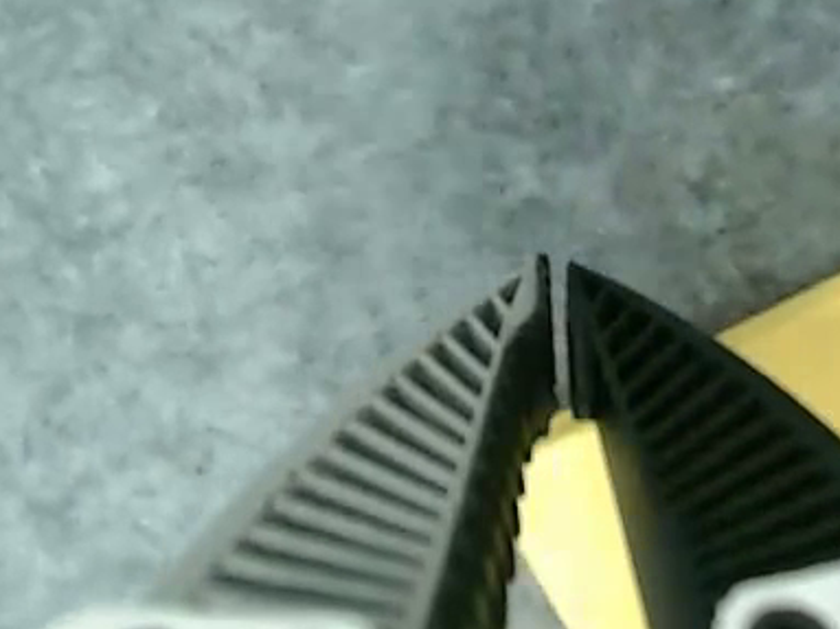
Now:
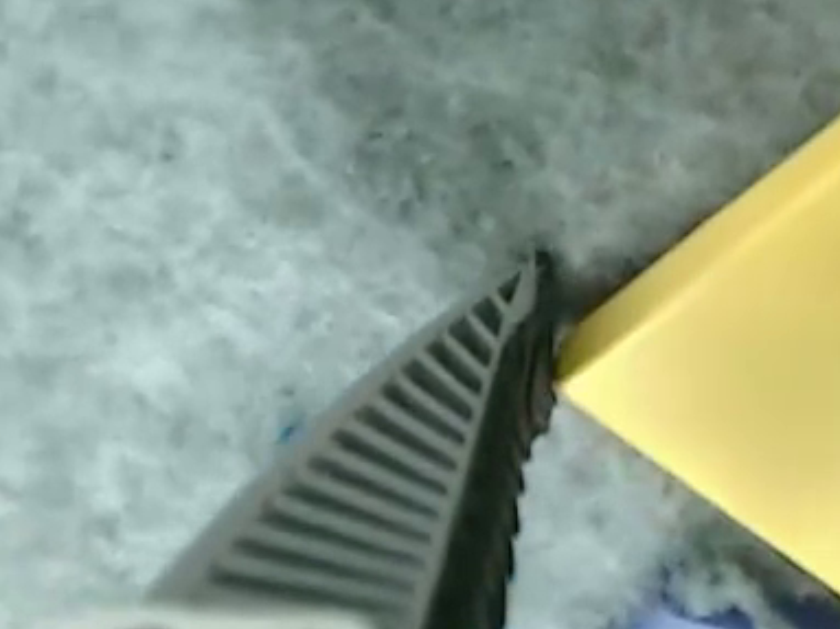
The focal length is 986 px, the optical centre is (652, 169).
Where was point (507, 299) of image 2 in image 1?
on the gripper
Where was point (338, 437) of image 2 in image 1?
on the gripper
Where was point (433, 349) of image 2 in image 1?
on the gripper
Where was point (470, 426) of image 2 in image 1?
on the gripper
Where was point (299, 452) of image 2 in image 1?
on the gripper
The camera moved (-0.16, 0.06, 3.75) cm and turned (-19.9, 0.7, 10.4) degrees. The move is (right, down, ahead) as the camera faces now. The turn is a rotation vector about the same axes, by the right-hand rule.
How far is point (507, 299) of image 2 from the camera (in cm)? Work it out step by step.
Match in image 1: it moves with the camera, so can't triangulate
Depth by eye ≈ 11.5 cm
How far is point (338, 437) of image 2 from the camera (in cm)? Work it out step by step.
Match in image 1: it moves with the camera, so can't triangulate
Depth by eye ≈ 9.4 cm
